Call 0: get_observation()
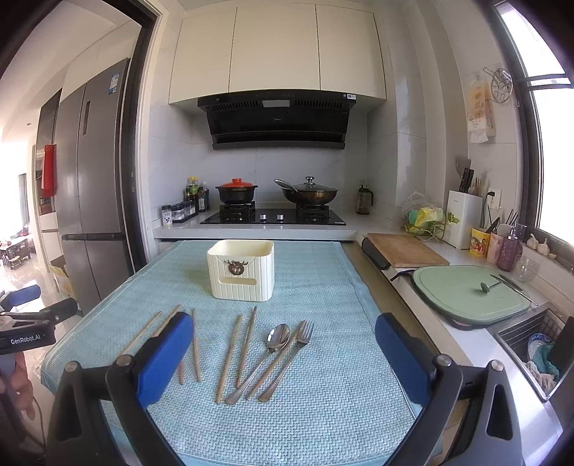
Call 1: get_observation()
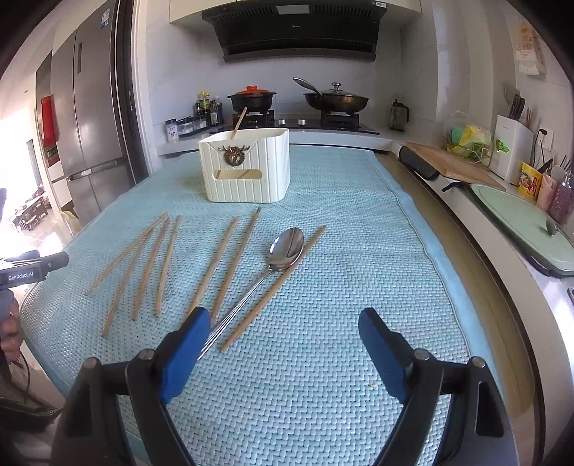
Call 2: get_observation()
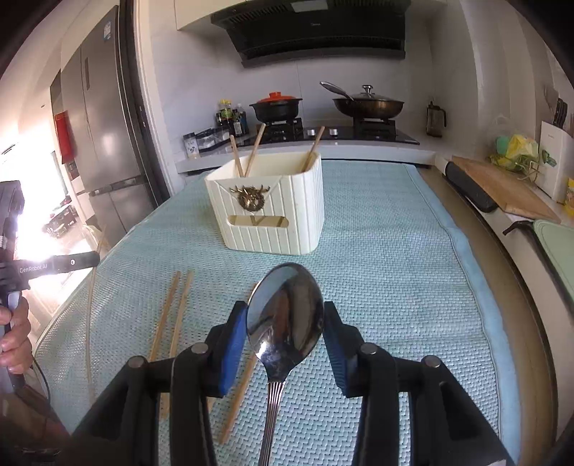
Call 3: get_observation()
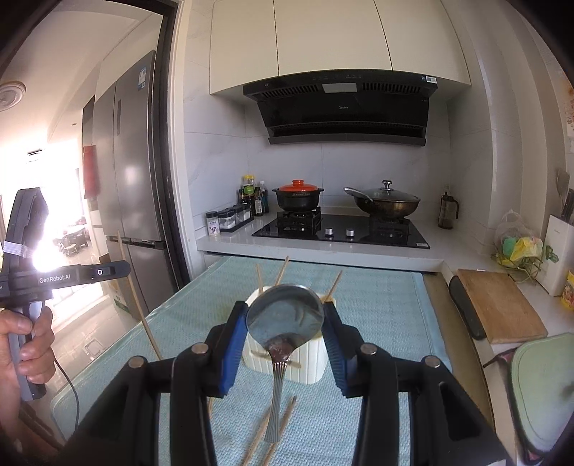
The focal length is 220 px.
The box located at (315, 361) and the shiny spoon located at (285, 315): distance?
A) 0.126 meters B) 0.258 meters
B)

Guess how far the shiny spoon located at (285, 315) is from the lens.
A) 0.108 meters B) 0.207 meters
A)

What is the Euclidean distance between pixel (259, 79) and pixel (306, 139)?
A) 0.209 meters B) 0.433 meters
B)

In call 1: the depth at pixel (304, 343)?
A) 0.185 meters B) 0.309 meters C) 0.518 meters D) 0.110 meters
A)

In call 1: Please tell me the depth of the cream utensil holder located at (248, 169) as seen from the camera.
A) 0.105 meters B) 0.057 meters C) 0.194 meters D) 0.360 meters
D)

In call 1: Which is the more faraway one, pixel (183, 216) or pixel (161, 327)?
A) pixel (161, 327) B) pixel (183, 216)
B)

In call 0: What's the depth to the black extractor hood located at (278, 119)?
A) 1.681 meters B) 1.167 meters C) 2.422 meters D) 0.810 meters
B)

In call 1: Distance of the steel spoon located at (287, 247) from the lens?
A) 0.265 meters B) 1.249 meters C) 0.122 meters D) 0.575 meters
A)

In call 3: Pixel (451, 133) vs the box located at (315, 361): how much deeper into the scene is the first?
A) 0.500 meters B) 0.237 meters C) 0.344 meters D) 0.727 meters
A)

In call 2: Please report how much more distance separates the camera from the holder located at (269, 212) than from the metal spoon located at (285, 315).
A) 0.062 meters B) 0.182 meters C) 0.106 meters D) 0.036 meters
B)

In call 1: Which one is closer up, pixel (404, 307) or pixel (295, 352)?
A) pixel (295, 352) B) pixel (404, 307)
A)

